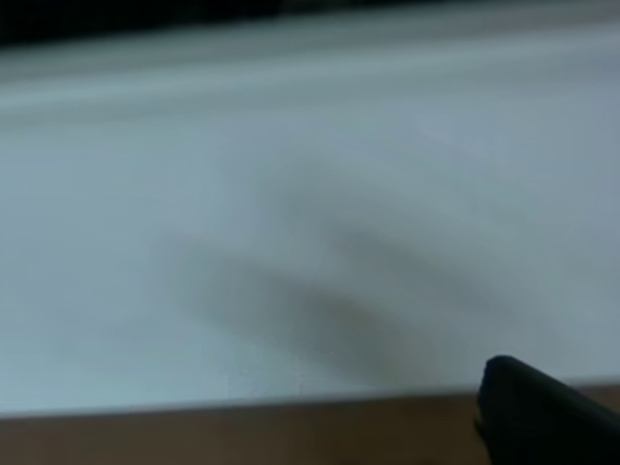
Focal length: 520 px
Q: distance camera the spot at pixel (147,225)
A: 35.5cm
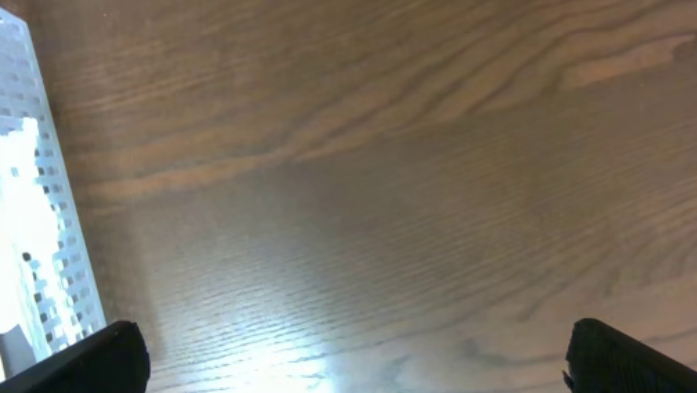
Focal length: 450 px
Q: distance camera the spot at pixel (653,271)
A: 37.8cm
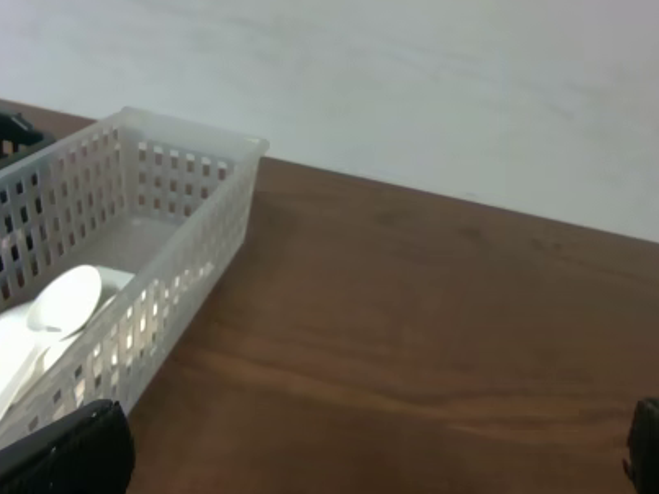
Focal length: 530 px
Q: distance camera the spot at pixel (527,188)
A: 59.6cm
